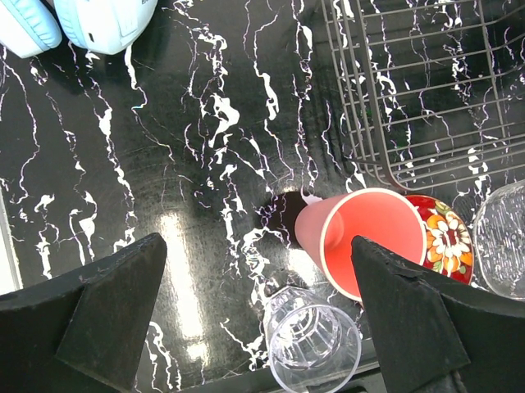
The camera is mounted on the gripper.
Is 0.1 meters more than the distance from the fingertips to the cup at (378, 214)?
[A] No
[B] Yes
[A] No
